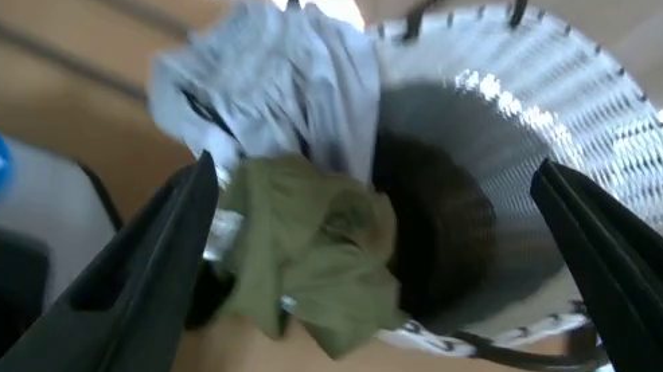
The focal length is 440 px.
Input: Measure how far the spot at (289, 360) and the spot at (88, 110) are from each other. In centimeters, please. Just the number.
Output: 53.0
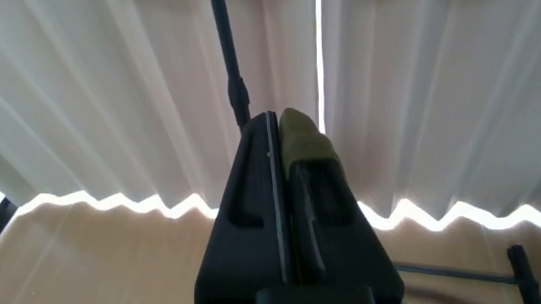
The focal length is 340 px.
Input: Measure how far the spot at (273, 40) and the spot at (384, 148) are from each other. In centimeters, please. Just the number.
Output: 46.1
